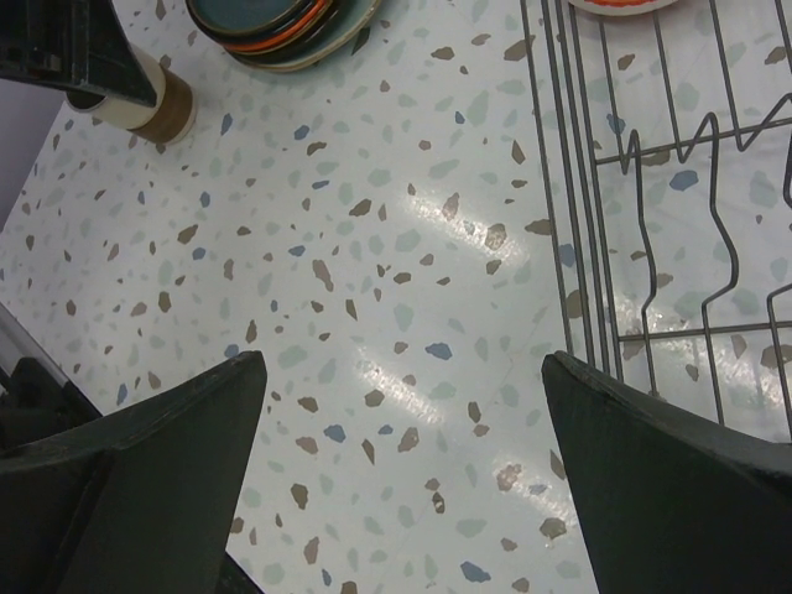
Tell me whether the jaws would still fall short of the dish rack at (663, 133) once pushed 400 millimetres along their axis.
(a) Yes
(b) No
Answer: (b)
How far sideways must you move the gripper to be aligned with the dish rack at (663, 133)?
(a) left: 163 millimetres
(b) right: 163 millimetres
Answer: (b)
